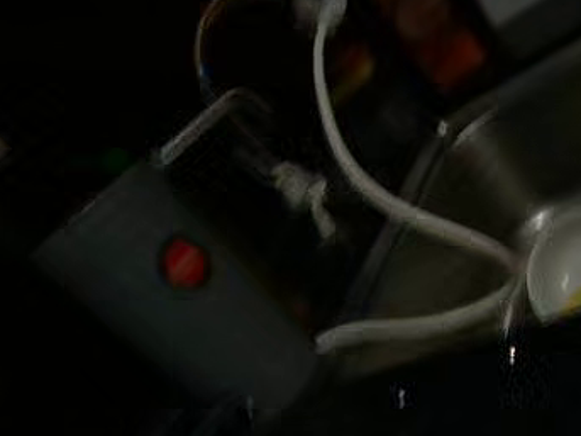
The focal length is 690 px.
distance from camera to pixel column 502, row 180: 952 millimeters
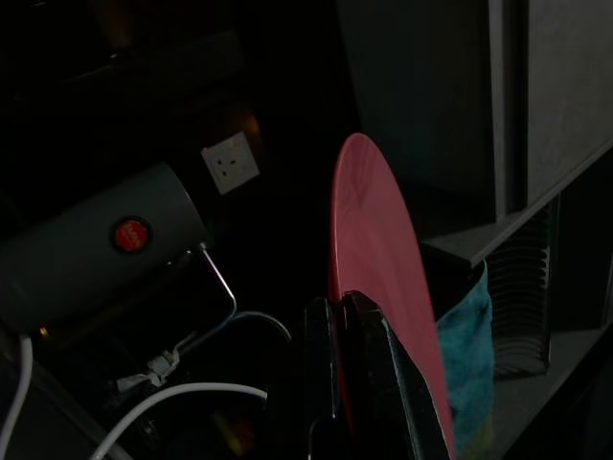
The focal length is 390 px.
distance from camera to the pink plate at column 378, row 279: 212 millimeters
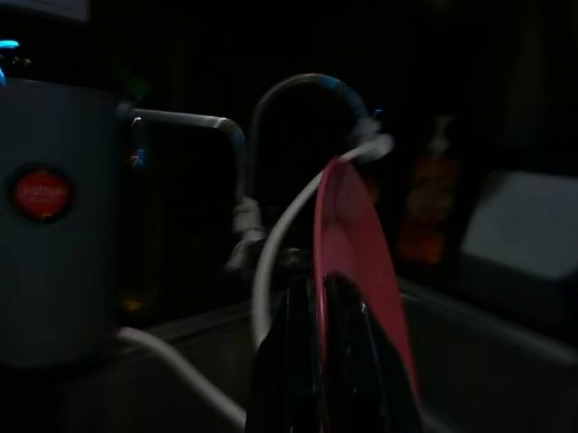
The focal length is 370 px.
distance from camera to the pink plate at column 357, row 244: 214 millimeters
